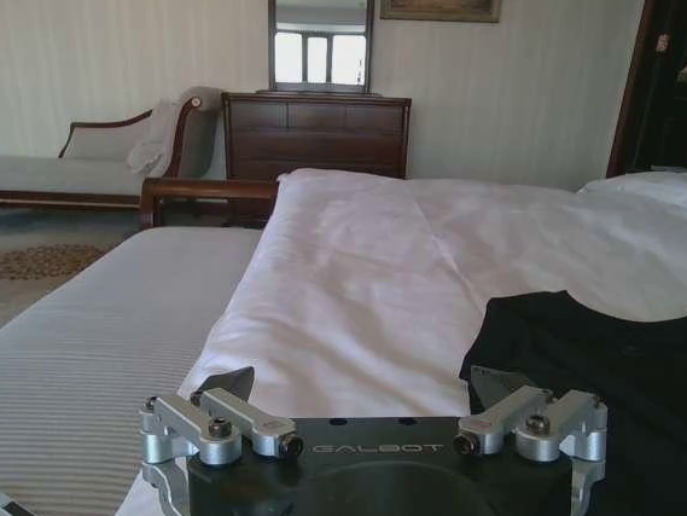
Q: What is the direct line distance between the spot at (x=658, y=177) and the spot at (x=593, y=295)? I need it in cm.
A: 116 centimeters
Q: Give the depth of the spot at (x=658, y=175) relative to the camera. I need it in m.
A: 1.55 meters
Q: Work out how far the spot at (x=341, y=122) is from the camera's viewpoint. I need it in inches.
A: 114 inches
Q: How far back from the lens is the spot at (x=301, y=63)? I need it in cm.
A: 320 centimeters
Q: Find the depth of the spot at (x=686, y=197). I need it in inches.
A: 51 inches
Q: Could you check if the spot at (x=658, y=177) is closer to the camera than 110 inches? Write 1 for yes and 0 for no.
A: 1
